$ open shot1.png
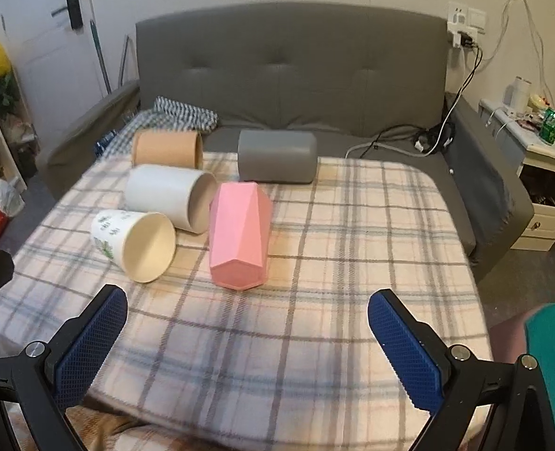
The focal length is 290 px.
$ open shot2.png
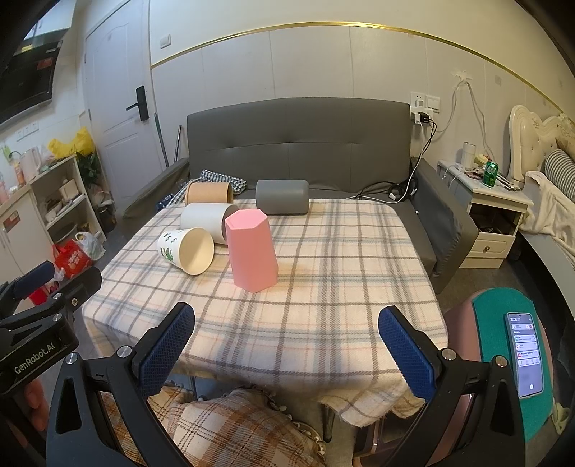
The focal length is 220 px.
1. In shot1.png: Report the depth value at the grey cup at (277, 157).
About 0.361 m.
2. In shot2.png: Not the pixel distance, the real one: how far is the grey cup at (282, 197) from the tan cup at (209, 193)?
About 0.146 m.
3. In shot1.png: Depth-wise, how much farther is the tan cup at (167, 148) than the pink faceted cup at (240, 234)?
About 0.096 m.
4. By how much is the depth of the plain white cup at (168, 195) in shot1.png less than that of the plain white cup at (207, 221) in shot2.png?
0.053 m.
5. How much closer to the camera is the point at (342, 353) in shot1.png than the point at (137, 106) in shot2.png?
0.803 m.
